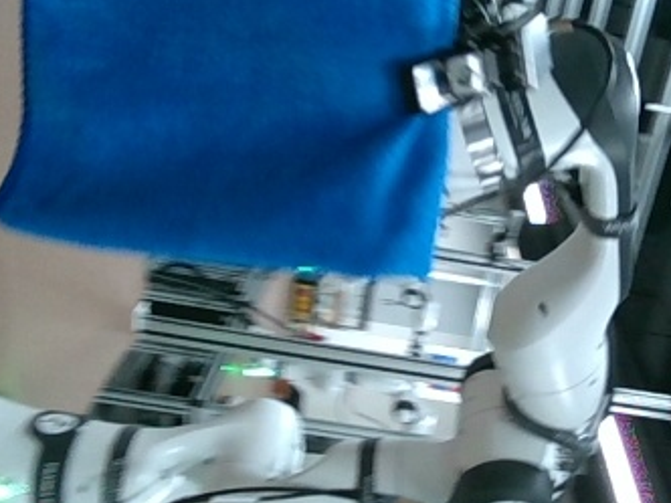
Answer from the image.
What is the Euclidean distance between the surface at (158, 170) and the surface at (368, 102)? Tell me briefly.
Somewhere around 0.103 meters.

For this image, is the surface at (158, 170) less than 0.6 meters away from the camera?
Yes.

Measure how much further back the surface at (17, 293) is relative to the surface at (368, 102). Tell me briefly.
Depth difference is 0.683 meters.

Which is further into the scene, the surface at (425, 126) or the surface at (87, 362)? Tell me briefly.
The surface at (87, 362) is the more distant one.

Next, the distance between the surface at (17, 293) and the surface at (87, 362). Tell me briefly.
Looks like 0.320 meters.

